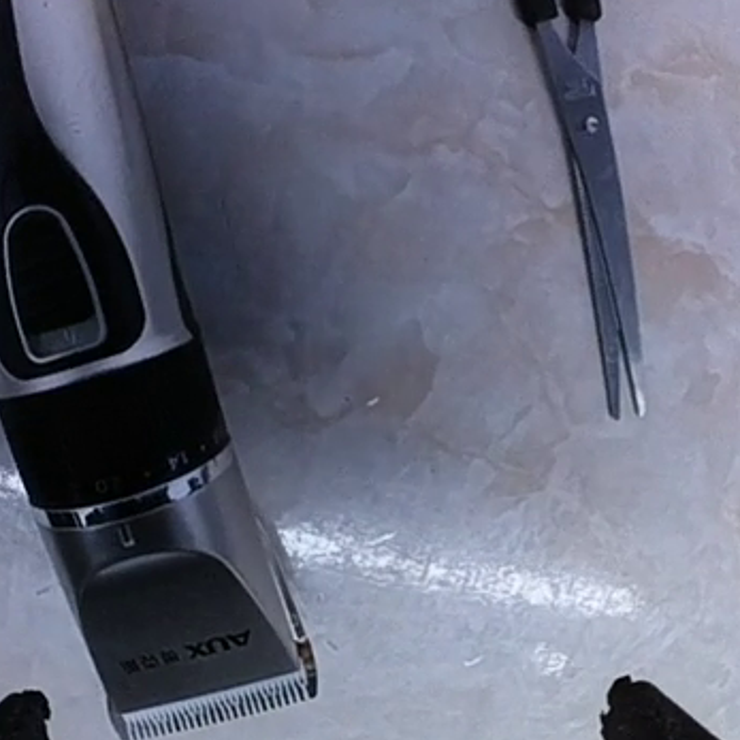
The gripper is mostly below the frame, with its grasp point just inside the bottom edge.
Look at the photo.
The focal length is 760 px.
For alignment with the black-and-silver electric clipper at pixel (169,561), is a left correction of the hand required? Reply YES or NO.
YES
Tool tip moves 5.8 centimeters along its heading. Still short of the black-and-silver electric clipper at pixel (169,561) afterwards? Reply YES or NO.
NO
